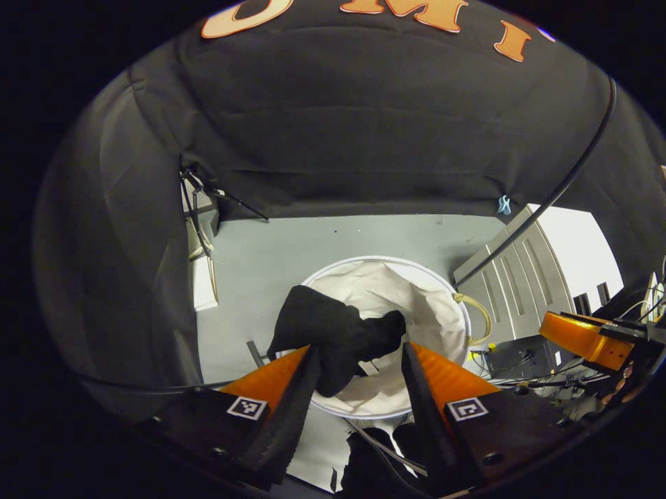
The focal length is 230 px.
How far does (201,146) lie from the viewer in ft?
2.198

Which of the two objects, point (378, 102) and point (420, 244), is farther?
point (420, 244)

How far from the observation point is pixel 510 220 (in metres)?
0.901

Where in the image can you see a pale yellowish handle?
[486,316]

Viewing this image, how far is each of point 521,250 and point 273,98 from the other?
85.2 cm

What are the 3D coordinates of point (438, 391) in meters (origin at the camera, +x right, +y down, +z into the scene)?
(0.057, 0.094, 0.092)

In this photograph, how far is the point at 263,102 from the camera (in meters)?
0.548

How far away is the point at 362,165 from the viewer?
2.740 feet

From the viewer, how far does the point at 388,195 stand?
984 mm

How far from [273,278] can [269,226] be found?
322 mm

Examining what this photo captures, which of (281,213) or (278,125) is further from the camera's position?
(281,213)

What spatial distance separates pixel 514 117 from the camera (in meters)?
0.437

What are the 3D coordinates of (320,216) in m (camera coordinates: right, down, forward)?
(-0.064, -0.191, 1.122)

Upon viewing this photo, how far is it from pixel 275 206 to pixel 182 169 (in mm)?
509

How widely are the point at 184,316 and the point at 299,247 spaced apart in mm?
666

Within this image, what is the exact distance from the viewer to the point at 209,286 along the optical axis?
3.061ft

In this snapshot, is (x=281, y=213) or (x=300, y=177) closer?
(x=300, y=177)

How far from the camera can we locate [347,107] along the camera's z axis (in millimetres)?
587
